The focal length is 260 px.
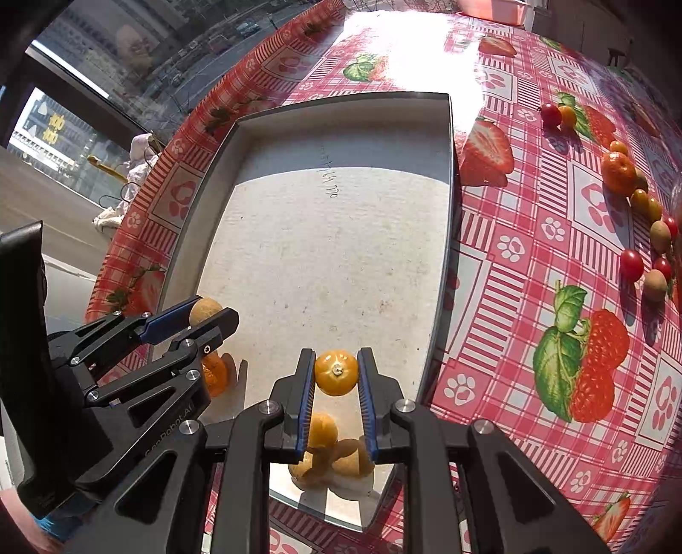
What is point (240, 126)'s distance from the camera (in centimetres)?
21.9

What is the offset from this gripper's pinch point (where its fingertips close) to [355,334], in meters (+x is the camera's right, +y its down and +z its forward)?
(0.012, -0.010, 0.030)

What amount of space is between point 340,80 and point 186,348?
1.028 feet

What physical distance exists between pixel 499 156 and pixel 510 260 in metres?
0.088

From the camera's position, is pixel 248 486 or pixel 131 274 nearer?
pixel 248 486

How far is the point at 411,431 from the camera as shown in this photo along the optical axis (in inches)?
2.58

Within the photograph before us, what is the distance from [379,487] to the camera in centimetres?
12.9

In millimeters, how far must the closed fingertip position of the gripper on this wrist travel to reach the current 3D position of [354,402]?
39

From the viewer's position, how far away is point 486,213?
0.150 m

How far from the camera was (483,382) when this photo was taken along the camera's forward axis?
5.03 inches

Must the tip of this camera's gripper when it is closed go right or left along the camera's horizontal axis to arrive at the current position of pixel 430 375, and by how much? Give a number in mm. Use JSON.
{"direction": "right", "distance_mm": 55}

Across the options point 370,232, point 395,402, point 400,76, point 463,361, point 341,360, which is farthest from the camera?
point 400,76

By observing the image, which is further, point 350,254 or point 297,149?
point 297,149

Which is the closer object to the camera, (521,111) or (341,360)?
(341,360)

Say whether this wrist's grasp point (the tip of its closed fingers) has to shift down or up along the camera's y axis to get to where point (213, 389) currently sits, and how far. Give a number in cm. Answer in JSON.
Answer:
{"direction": "down", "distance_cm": 3.6}

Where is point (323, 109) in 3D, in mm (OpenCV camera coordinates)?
(-10, -157, 188)

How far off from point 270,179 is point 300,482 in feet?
0.783

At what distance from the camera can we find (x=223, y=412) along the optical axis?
0.588 feet

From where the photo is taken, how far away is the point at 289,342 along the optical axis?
0.173 metres

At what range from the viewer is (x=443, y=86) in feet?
0.613

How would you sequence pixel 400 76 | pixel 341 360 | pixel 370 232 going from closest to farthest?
pixel 341 360 → pixel 370 232 → pixel 400 76

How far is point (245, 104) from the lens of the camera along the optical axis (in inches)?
9.94

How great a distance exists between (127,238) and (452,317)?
0.305 meters

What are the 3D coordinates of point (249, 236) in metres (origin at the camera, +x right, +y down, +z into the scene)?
(-0.071, -0.046, 0.209)

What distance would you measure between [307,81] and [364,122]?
6.10 inches

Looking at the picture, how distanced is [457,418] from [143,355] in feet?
0.986

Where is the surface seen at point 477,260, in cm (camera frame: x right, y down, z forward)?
(8.9, -1.9, 14.6)
